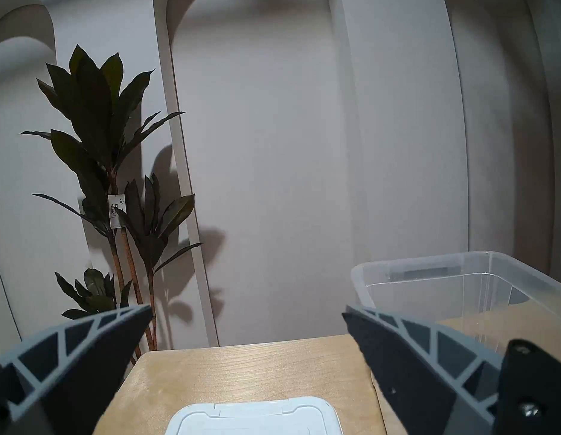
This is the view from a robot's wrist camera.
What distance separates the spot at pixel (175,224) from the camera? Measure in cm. 118.2 cm
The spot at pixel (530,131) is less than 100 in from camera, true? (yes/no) yes
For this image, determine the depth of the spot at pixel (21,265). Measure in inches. 56.3 in
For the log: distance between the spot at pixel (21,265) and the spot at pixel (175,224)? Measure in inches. 44.7 in
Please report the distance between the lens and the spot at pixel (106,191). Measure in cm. 101.6 cm
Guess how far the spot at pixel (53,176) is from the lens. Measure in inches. 53.6 in
